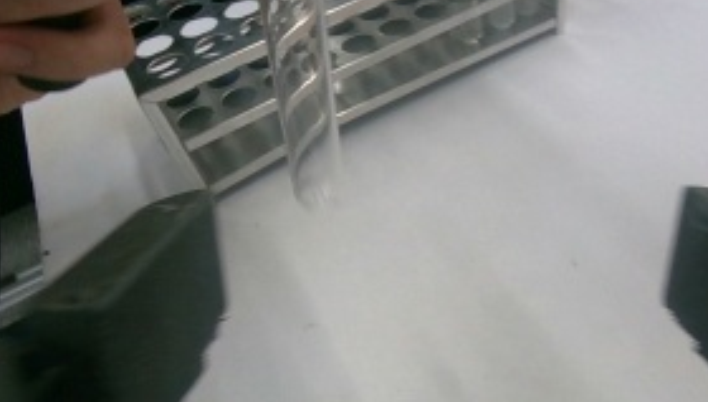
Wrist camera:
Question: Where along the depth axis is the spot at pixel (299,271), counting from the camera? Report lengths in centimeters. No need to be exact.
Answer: 25

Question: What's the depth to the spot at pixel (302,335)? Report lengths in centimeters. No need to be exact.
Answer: 23

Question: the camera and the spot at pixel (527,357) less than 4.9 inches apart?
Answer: no

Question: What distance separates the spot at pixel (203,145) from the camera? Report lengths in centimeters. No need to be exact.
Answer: 30

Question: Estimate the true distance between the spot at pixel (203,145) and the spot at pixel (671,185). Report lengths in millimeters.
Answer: 232

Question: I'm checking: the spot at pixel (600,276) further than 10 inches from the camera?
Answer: no

